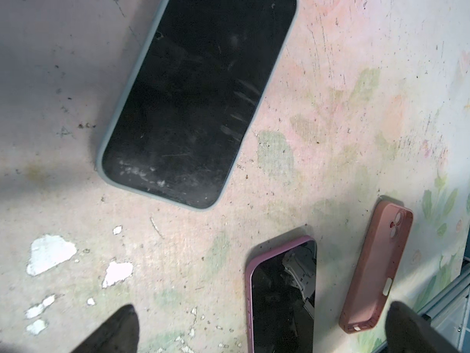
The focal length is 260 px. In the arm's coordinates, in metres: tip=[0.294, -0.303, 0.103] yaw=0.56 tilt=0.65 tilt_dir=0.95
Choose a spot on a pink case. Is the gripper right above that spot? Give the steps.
Pink case: pixel (302, 240)
Spot straight below the gripper: (174, 220)
Error right in the image ≈ 0.104 m
Error up in the image ≈ -0.040 m
Image right, in the arm's axes = (cos(yaw), sin(yaw)) = (cos(0.56), sin(0.56)) = (0.847, 0.531)
Image up, in the arm's axes = (-sin(yaw), cos(yaw)) = (-0.531, 0.847)
Move = error right · image right + error up · image up = 0.104 · (0.847, 0.531) + (-0.040) · (-0.531, 0.847) = (0.109, 0.021) m
Goal = tip + move = (0.294, -0.303) + (0.109, 0.021) = (0.403, -0.282) m
Length of the move = √(0.109² + 0.021²) = 0.111 m
Lined up (within 0.02 m)? 0.111 ≥ 0.02, so no
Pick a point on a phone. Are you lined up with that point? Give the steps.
Phone: pixel (191, 97)
Spot straight below the gripper: (174, 220)
Error right in the image ≈ 0.010 m
Error up in the image ≈ 0.071 m
Image right, in the arm's axes = (cos(yaw), sin(yaw)) = (cos(0.56), sin(0.56)) = (0.847, 0.531)
Image up, in the arm's axes = (-sin(yaw), cos(yaw)) = (-0.531, 0.847)
Move = error right · image right + error up · image up = 0.010 · (0.847, 0.531) + 0.071 · (-0.531, 0.847) = (-0.029, 0.065) m
Goal = tip + move = (0.294, -0.303) + (-0.029, 0.065) = (0.265, -0.238) m
Length of the move = √((-0.029)² + 0.065²) = 0.071 m
Lined up (within 0.02 m)? 0.071 ≥ 0.02, so no
